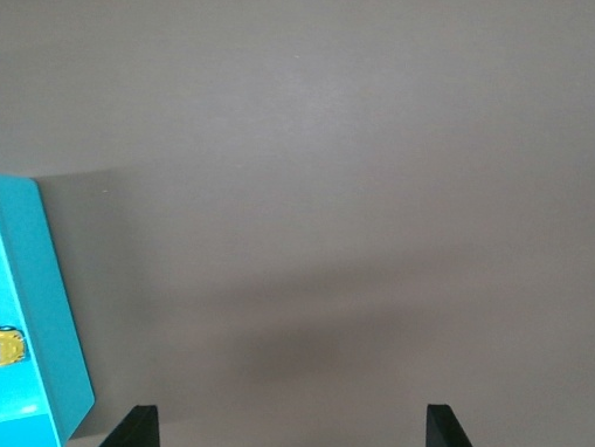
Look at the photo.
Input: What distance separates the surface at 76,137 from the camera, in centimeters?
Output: The depth of the surface at 76,137 is 56.2 cm.
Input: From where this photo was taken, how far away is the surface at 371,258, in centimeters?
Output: The distance between the lens and the surface at 371,258 is 57.1 cm.
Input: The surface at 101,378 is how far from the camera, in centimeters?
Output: The distance from the camera to the surface at 101,378 is 59.9 cm.
